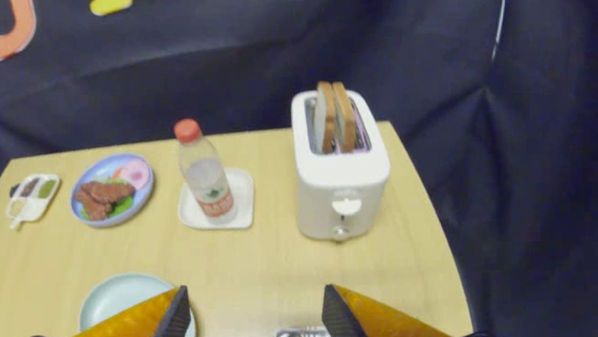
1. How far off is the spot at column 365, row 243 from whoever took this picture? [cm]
I'd estimate 45.8 centimeters.
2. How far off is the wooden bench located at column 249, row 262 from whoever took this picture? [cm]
I'd estimate 43.6 centimeters.
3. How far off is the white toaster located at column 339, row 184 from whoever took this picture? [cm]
I'd estimate 34.9 centimeters.
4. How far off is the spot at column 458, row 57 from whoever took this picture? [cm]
I'd estimate 64.9 centimeters.
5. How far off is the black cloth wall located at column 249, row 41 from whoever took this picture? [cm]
I'd estimate 60.5 centimeters.
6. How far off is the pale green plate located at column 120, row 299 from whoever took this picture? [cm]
I'd estimate 35.9 centimeters.
